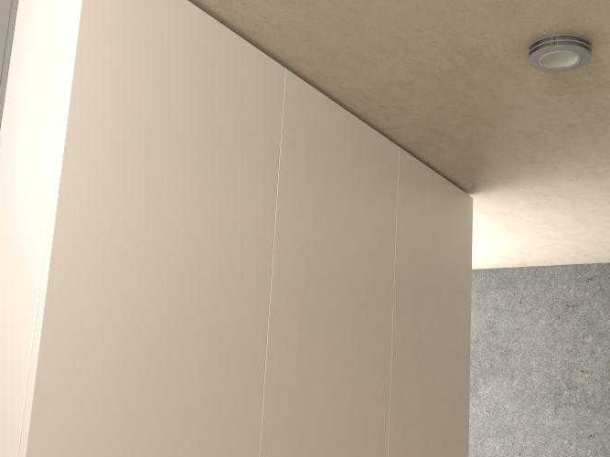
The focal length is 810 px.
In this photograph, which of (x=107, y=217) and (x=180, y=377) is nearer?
(x=107, y=217)

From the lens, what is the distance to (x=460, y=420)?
11.5ft

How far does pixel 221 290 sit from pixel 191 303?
0.42 feet

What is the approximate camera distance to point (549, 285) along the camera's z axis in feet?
17.6

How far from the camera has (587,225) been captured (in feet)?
14.0

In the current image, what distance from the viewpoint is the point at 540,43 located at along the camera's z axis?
7.50ft

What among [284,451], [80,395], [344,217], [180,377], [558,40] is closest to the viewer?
[80,395]

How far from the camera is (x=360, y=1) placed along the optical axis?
214 cm

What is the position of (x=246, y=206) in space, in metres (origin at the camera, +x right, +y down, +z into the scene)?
(-0.17, -0.06, 2.31)

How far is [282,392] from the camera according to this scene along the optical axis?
7.85 feet

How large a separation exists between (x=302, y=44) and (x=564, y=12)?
0.75 m

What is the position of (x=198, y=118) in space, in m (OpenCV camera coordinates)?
(-0.28, -0.29, 2.16)

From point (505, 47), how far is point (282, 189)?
78cm

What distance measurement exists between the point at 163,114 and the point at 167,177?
158mm

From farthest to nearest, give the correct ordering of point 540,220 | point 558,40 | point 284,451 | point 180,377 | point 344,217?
point 540,220
point 344,217
point 284,451
point 558,40
point 180,377

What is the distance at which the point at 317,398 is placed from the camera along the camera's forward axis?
2.55m

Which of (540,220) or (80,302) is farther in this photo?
(540,220)

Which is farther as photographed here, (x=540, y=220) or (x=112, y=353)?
(x=540, y=220)

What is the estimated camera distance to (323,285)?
8.63 ft

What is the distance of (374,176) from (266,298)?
0.83 metres

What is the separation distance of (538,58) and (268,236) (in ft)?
3.05

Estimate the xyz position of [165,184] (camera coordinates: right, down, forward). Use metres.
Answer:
(-0.35, -0.11, 2.03)

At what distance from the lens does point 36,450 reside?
1.65m
